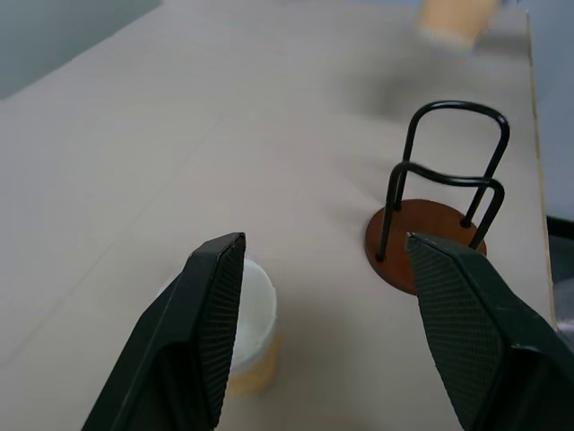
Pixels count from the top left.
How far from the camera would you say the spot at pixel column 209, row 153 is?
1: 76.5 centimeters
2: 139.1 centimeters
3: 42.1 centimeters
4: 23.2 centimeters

3

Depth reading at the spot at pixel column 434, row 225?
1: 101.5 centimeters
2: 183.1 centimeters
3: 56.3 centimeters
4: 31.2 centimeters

4

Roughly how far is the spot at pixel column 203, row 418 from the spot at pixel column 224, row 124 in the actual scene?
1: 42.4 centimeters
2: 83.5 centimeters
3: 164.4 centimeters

1

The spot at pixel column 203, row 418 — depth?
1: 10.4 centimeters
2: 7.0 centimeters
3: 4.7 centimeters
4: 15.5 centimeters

2

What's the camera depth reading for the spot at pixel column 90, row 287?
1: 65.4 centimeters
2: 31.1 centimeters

2

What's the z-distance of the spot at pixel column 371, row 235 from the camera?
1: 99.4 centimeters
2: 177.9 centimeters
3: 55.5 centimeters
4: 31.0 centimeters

4

